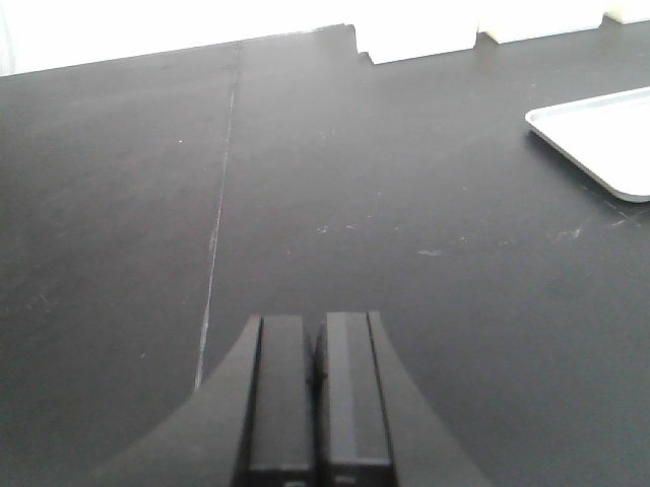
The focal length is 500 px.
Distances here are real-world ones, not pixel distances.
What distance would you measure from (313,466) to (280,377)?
0.069 ft

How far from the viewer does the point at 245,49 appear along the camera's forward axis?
74.7cm

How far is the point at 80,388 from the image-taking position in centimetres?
26.8

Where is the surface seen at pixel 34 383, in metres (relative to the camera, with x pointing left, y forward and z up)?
(0.155, 0.273, -0.088)

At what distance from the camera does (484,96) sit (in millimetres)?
503

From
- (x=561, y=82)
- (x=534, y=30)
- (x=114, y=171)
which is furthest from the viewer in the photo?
(x=534, y=30)

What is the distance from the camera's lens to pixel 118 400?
0.26 meters

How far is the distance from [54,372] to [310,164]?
252 millimetres

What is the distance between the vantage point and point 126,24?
76.4 centimetres

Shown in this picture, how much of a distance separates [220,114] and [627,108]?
1.304 ft

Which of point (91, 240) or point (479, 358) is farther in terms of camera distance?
point (91, 240)

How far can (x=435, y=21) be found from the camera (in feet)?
1.92

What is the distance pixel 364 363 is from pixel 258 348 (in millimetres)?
22

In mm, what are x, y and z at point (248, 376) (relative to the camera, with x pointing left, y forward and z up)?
(12, 89, -28)

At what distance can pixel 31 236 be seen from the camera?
0.40 metres

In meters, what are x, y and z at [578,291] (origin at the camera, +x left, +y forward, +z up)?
(-0.147, 0.281, -0.039)

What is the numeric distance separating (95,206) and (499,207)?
32.4 cm

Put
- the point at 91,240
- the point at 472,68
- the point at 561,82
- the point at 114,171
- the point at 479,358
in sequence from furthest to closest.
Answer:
the point at 472,68 > the point at 561,82 > the point at 114,171 > the point at 91,240 > the point at 479,358

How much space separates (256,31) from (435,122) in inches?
17.01

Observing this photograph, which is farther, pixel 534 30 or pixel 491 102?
pixel 534 30

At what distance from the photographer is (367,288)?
30.4 cm

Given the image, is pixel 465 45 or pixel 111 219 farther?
pixel 465 45

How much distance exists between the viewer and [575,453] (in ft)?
0.69
